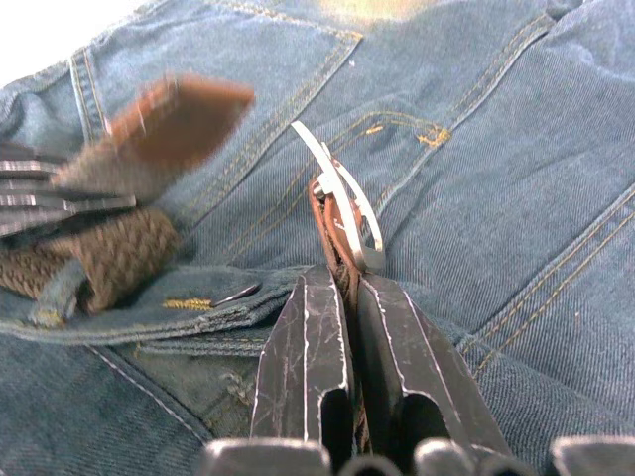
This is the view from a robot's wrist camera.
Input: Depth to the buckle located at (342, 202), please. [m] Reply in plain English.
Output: Relative to the camera, the buckle located at (342, 202) sits at a depth of 0.103m.
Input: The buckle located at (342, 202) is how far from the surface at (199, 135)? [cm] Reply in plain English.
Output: From the surface at (199, 135) to the buckle located at (342, 202) it is 5.0cm.
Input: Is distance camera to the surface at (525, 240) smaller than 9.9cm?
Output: nope
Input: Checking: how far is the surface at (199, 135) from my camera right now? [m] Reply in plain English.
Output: The depth of the surface at (199, 135) is 0.118m.
